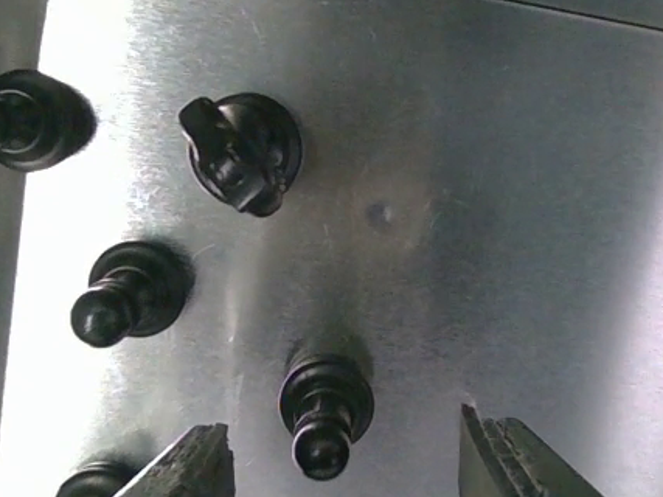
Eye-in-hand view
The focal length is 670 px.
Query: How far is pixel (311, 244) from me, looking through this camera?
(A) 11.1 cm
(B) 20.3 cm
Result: (A) 11.1 cm
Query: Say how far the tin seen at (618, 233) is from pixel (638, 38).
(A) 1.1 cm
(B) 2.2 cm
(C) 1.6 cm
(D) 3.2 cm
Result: (D) 3.2 cm
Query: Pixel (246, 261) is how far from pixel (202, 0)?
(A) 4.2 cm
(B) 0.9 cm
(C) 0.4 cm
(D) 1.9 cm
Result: (A) 4.2 cm
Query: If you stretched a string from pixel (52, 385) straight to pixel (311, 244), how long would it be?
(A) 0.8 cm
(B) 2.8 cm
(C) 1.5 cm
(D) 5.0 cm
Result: (D) 5.0 cm
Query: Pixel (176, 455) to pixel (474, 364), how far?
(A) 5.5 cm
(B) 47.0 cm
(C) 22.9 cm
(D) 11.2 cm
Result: (A) 5.5 cm
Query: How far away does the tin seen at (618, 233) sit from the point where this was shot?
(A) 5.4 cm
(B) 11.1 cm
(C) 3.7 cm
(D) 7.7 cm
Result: (B) 11.1 cm
